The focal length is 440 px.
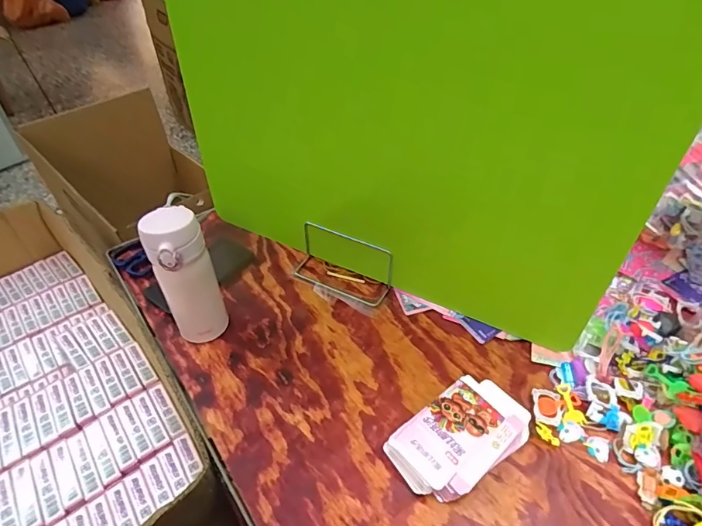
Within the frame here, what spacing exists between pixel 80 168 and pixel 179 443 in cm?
71.7

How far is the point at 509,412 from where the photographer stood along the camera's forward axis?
512 mm

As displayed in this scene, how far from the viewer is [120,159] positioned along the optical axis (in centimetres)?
107.8

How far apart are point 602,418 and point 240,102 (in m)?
0.602

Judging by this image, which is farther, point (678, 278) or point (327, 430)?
point (678, 278)

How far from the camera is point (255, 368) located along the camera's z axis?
0.577 m

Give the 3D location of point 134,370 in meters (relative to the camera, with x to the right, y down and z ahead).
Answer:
(-0.317, 0.157, 0.636)

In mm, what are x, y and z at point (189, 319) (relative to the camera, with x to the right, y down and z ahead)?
(-211, 74, 566)

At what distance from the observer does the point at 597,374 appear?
1.832ft

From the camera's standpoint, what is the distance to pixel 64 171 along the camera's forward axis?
0.932 m

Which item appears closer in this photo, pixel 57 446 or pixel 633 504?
pixel 633 504

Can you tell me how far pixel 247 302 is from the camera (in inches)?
25.99

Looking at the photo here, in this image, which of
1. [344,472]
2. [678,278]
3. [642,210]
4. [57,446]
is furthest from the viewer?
[678,278]

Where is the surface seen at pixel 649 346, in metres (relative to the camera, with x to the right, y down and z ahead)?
(0.389, 0.109, 0.580)

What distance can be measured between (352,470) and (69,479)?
34.6 cm

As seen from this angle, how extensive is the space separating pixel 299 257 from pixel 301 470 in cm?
34.7

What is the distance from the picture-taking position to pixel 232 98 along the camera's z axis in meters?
0.589

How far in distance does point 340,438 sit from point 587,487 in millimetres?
267

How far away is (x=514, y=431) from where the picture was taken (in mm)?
492

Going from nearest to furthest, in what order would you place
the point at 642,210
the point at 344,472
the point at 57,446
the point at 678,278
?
the point at 642,210, the point at 344,472, the point at 57,446, the point at 678,278

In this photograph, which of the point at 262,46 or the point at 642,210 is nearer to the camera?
the point at 642,210

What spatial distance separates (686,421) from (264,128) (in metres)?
0.629

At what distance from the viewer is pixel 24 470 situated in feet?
1.761
